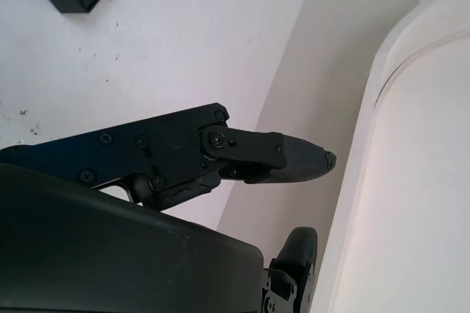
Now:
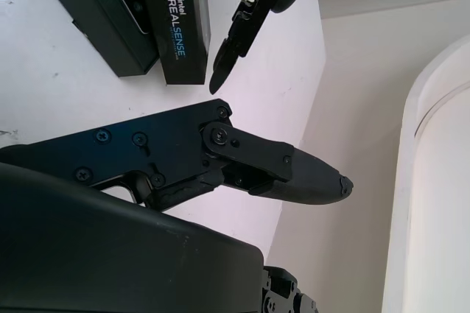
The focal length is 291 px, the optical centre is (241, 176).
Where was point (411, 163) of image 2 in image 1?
[370, 120]
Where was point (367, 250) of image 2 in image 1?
[323, 200]
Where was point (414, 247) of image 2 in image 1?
[365, 198]
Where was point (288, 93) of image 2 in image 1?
[259, 40]
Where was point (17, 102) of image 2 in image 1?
out of view
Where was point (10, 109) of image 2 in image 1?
out of view
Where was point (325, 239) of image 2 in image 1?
[286, 189]
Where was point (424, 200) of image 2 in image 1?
[380, 156]
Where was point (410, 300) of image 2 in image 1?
[355, 244]
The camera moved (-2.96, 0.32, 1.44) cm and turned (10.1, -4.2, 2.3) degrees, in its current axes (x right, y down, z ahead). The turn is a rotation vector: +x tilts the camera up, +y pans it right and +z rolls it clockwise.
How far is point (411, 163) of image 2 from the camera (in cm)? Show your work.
In image 1: (370, 120)
Lens distortion: small
With the camera's turn undone = (370, 120) rotated by (-10.1, 4.2, -2.3) degrees = (392, 165)
Shift in x = 392 - 411 = -19 px
Pixels from centre = 392 - 241 = 151 px
Depth = (focal length * move right - pixels from centre * move ahead) / shift = (291 * (-2.96) - 151 * 1.44) / (-19) = (-861.36 - 217.44) / (-19) = -1078.8 / (-19) = 56.8 cm
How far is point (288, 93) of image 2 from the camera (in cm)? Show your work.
In image 1: (259, 40)
Lens distortion: small
With the camera's turn undone = (259, 40) rotated by (-10.1, 4.2, -2.3) degrees = (275, 97)
Shift in x = 275 - 288 = -13 px
Pixels from centre = 275 - 241 = 34 px
Depth = (focal length * move right - pixels from centre * move ahead) / shift = (291 * (-2.96) - 34 * 1.44) / (-13) = (-861.36 - 48.96) / (-13) = -910.32 / (-13) = 70.0 cm
